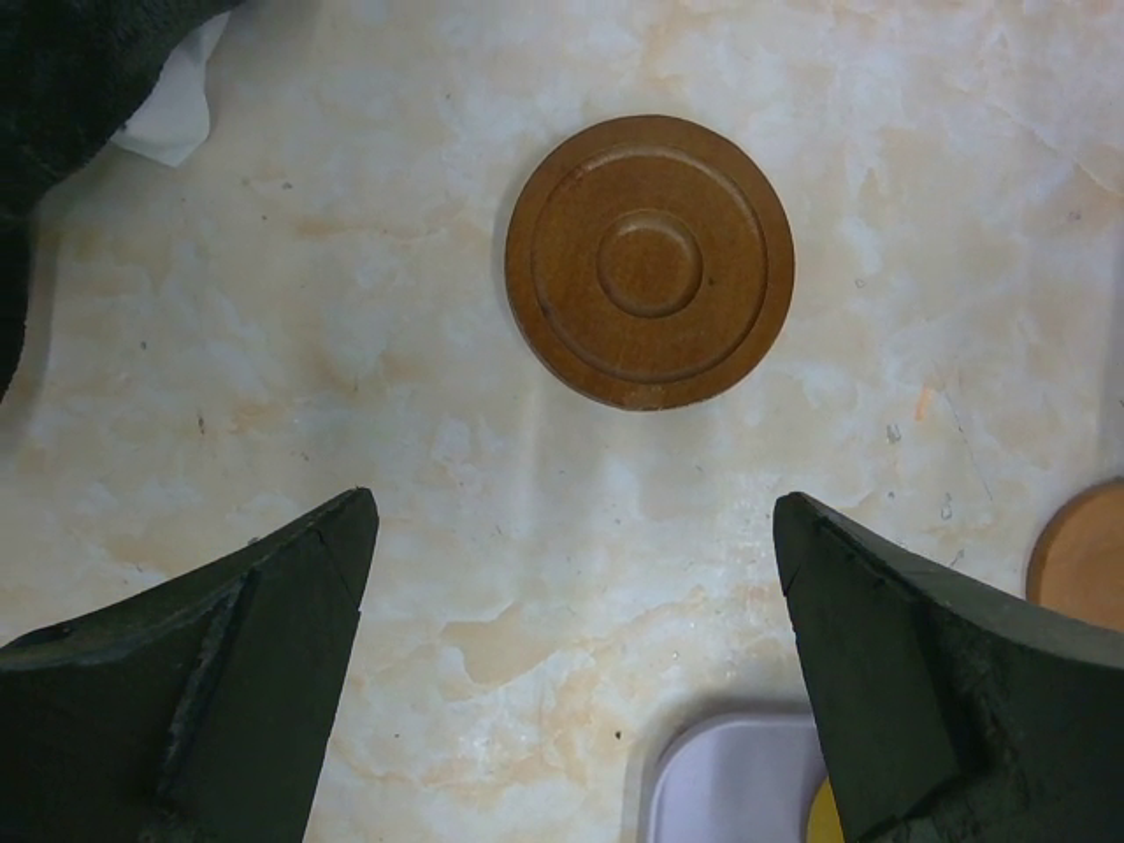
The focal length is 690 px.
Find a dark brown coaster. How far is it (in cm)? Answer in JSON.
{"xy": [654, 264], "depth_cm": 25.8}
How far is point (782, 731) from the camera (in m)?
0.263
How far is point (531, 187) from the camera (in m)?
0.249
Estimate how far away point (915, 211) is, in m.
0.275
